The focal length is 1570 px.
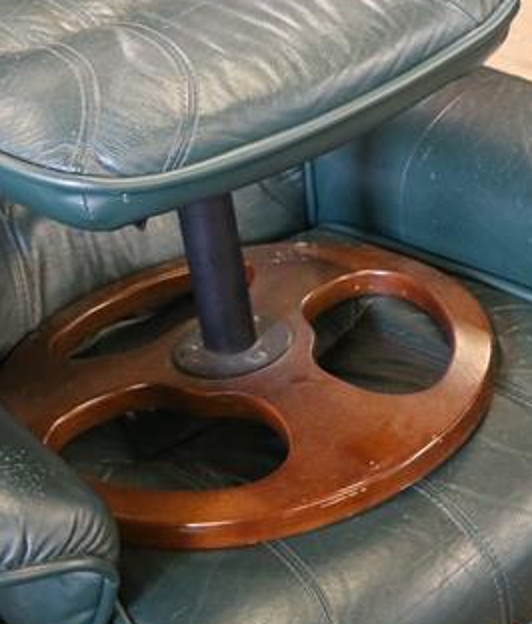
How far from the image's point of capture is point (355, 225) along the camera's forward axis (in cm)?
160

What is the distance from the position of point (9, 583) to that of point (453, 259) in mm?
619

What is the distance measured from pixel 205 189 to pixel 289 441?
1.04 feet

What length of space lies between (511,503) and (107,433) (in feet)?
1.27

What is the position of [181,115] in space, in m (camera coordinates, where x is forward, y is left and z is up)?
(1.07, 0.06, 0.14)

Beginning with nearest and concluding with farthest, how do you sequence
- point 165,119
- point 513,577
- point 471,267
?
point 165,119 → point 513,577 → point 471,267

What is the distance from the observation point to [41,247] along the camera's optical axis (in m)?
1.49

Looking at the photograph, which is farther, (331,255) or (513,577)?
(331,255)

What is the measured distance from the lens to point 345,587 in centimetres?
121

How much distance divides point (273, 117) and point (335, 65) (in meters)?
0.07

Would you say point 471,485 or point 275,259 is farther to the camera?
point 275,259

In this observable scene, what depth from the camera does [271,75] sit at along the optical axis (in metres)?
1.10

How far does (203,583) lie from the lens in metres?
1.21

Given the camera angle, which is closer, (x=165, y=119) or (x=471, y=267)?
(x=165, y=119)

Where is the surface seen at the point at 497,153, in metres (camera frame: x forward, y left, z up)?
(1.47, -0.21, 0.15)

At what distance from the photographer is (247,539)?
1239 millimetres

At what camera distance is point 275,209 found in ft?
5.32

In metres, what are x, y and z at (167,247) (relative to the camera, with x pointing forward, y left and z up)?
(1.57, 0.10, 0.06)

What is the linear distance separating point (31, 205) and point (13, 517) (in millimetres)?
216

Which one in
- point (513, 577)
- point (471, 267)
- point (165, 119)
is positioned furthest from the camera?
point (471, 267)

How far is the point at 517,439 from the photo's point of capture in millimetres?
1335

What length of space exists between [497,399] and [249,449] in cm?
23

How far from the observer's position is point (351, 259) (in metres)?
1.51
